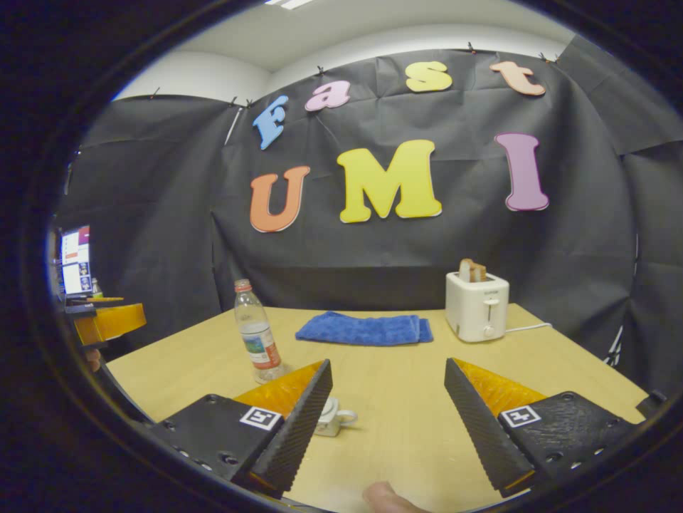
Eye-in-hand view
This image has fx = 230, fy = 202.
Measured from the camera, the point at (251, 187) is 105.6 centimeters away.
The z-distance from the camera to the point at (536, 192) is 53.1 centimeters.
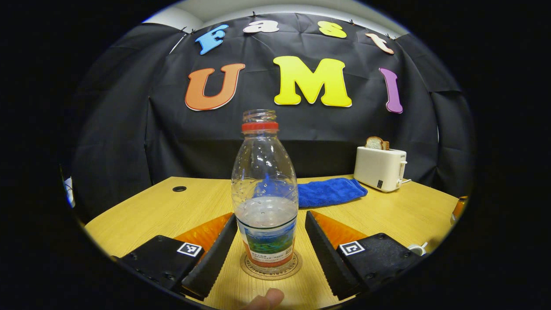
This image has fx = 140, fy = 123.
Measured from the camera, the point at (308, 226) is 13.1 centimeters away.
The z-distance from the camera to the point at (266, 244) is 9.9 centimeters.
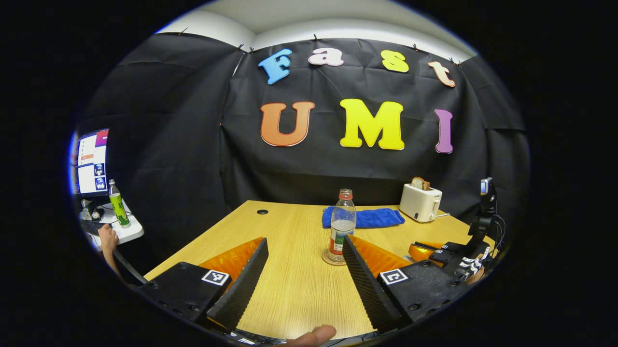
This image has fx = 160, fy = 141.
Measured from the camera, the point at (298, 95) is 72.6 centimeters away.
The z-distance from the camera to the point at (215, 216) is 73.9 centimeters.
